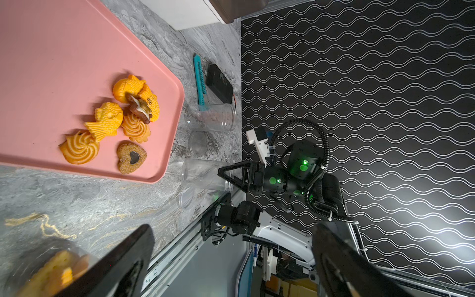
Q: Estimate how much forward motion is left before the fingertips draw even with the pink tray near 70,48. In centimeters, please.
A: about 17.5 centimeters
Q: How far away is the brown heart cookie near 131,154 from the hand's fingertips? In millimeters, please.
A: about 259 millimeters
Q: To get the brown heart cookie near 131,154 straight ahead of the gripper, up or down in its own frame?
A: down
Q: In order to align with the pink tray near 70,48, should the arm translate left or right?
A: left
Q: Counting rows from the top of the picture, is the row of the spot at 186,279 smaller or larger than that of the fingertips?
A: larger
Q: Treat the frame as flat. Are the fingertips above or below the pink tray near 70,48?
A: below
